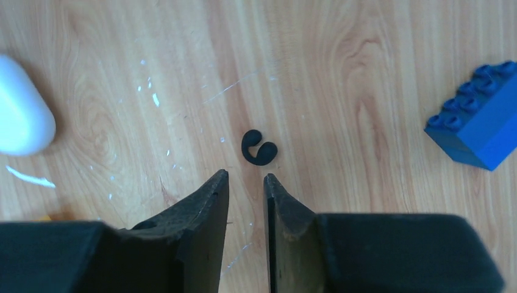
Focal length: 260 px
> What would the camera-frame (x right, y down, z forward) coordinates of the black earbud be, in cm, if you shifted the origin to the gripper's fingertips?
(1.5, -1.4, 3.3)
